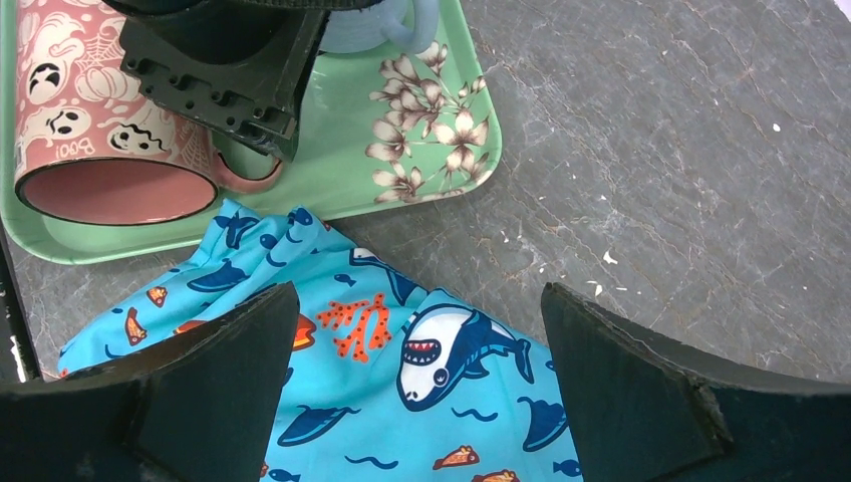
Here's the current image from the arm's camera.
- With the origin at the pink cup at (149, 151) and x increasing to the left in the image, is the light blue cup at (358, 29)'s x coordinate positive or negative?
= negative
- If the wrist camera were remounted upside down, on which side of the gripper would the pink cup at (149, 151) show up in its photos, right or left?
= right
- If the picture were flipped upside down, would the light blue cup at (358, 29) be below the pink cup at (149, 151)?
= yes
